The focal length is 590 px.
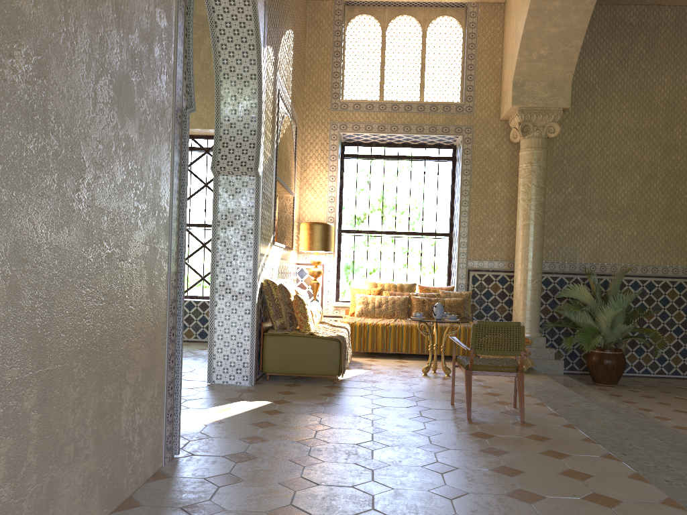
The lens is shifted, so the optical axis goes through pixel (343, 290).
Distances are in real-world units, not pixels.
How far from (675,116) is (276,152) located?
924 cm

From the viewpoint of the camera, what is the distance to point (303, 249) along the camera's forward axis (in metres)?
12.7

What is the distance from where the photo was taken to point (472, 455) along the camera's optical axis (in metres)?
5.72

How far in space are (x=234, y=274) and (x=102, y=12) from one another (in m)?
5.34

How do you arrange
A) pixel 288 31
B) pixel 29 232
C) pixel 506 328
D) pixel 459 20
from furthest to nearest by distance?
pixel 459 20 → pixel 288 31 → pixel 506 328 → pixel 29 232

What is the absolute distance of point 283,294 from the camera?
9327mm

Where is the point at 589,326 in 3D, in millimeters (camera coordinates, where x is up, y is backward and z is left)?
(-694, -11589, -4797)

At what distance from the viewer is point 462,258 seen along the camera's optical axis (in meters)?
13.6

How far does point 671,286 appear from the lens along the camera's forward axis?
13.4 metres

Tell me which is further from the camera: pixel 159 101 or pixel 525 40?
pixel 525 40

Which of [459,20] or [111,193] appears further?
[459,20]

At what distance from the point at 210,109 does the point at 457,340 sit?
8.94 meters

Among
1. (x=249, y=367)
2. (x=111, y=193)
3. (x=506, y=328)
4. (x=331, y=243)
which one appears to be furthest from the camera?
(x=331, y=243)

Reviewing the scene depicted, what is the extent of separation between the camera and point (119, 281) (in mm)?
4061

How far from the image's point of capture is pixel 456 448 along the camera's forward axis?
19.5 ft

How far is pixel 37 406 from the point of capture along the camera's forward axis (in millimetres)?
3106

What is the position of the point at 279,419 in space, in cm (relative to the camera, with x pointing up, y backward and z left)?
(-149, -686, 74)

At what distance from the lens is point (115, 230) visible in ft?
13.0

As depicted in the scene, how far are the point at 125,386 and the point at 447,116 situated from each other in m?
11.1

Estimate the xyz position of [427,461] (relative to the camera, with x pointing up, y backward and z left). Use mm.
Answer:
(-1578, -5479, -770)

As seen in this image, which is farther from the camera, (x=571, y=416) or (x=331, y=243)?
(x=331, y=243)

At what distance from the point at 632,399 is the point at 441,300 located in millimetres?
4190

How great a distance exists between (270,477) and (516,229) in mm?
9530
